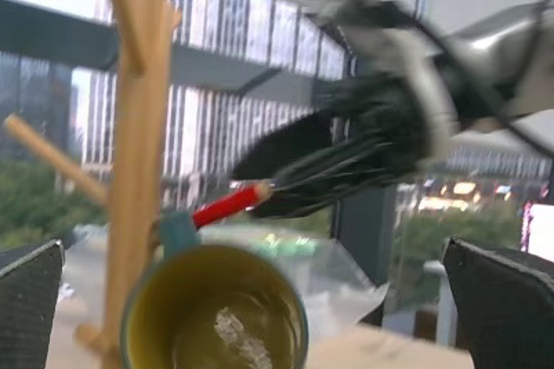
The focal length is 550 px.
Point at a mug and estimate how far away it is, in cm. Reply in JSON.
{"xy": [216, 333], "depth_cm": 26.7}
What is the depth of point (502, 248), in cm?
9.1
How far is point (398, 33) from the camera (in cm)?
27.5
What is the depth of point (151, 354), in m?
0.26
